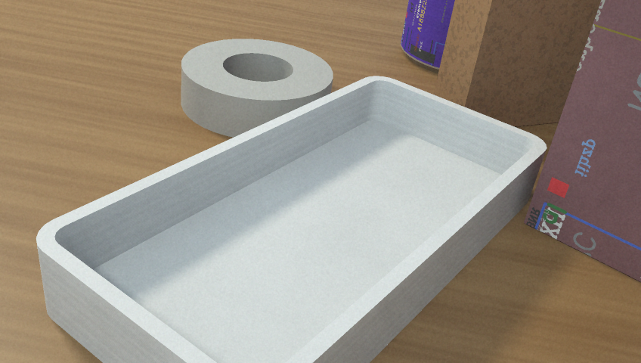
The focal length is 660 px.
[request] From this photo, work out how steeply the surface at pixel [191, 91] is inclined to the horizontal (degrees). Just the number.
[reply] 90
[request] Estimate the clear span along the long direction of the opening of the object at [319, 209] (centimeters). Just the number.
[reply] 16.3
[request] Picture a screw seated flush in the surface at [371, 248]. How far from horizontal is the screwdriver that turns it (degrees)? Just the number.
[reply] 90
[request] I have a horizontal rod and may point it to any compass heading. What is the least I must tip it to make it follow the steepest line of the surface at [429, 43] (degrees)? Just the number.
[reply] 90
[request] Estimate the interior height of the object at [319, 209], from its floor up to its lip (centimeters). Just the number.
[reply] 2.0
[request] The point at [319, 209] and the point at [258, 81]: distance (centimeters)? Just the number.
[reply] 10.8
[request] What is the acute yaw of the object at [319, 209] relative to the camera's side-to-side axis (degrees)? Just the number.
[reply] 52
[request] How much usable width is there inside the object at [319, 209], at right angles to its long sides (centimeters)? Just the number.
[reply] 7.5
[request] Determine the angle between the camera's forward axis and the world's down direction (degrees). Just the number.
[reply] 58
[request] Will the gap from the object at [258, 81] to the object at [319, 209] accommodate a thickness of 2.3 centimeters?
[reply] no
